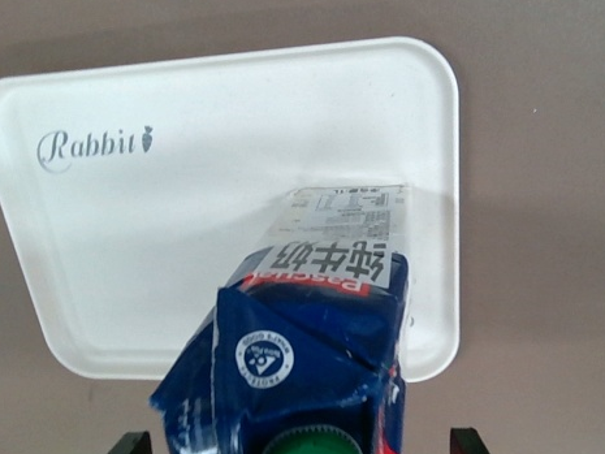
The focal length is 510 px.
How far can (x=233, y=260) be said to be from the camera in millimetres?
343

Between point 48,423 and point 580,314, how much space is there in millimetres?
426

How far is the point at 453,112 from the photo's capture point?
0.283 metres

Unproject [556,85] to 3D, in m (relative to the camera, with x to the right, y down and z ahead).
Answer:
(0.141, -0.079, 0.274)

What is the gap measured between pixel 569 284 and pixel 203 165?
243mm

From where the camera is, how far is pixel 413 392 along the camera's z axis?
1.158 ft

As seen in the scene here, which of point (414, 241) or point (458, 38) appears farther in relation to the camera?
point (414, 241)

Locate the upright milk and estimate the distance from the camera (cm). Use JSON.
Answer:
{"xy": [293, 410], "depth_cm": 13.5}

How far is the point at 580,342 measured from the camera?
315 mm

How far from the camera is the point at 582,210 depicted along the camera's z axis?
29.0cm

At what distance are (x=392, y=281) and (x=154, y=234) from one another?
0.214m

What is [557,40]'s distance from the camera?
0.876 feet

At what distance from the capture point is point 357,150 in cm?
30.2

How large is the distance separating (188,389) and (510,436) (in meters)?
0.294

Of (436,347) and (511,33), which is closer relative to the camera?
(511,33)

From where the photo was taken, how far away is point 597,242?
294 millimetres

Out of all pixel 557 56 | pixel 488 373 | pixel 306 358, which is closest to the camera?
pixel 306 358

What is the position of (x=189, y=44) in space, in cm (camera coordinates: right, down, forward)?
(-6.7, -10.8, 31.0)
